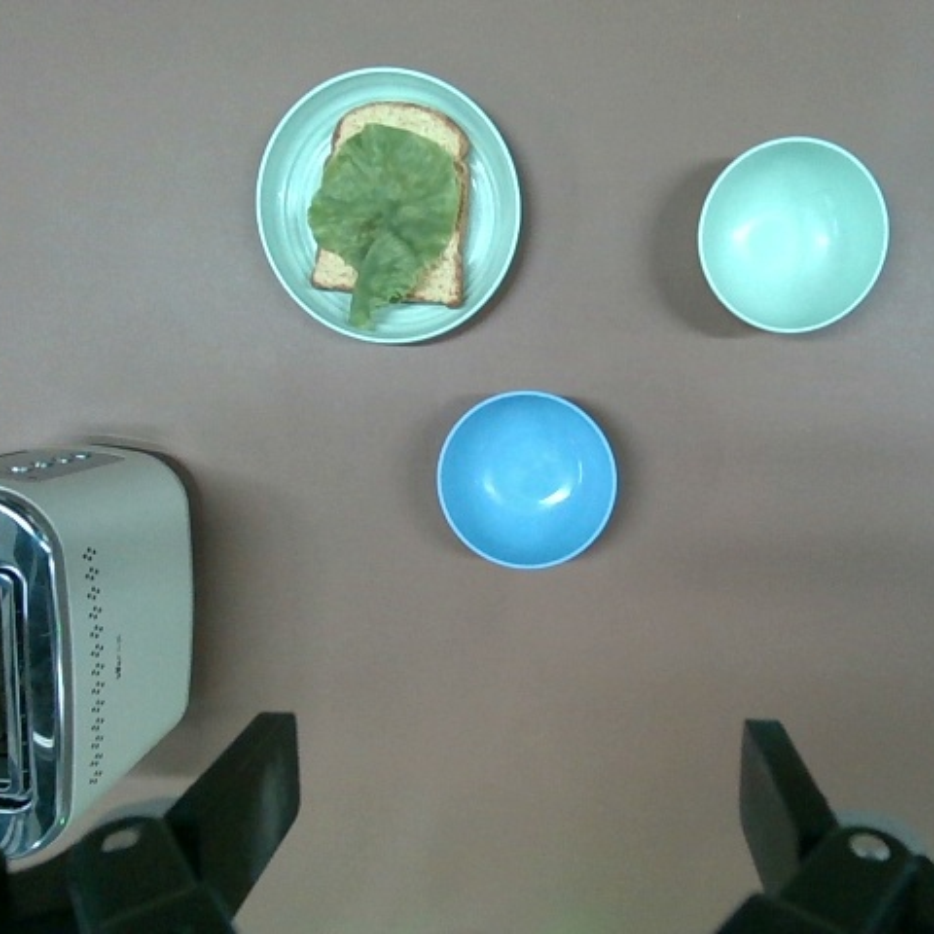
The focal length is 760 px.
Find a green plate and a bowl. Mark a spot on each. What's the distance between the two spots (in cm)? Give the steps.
Green plate: pixel (296, 154), depth ≈ 57.2 cm
Bowl: pixel (792, 232), depth ≈ 57.8 cm
Gap across the image ≈ 38.4 cm
Depth gap = 57.8 - 57.2 = 0.6 cm
Total distance = √(gap across the image² + depth gap²) = √(38.4² + 0.6²) = 38.4 cm
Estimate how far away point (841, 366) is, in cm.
60.2
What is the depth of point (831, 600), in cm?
63.3
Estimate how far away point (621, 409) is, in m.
0.61
